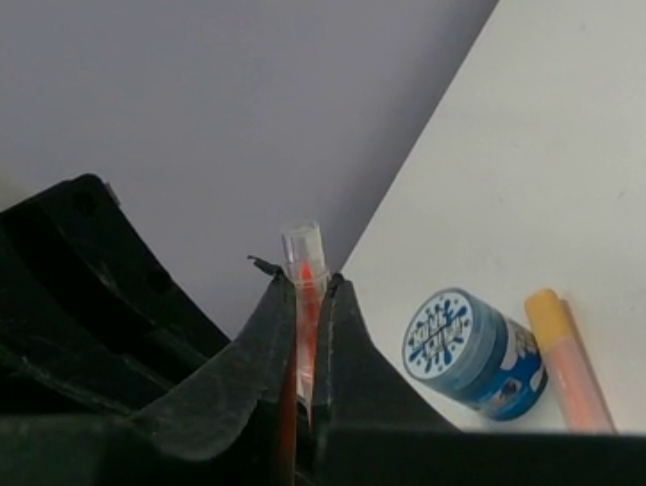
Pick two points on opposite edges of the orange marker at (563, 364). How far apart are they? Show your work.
True size ≈ 2.5 cm
Edges: (547, 371), (587, 356)
Apparent size = √((587 - 547)² + (371 - 356)²) = 43 px
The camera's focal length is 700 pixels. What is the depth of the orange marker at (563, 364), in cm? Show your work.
Distance from the camera = focal length · true size / apparent size = 700 · 2.5 / 43 = 40.7 cm
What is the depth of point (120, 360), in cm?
18.0
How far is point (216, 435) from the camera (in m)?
0.071
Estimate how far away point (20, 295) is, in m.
0.181
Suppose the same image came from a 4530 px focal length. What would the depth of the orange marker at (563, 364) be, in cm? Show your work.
Distance from the camera = focal length · true size / apparent size = 4530 · 2.5 / 43 = 263.4 cm
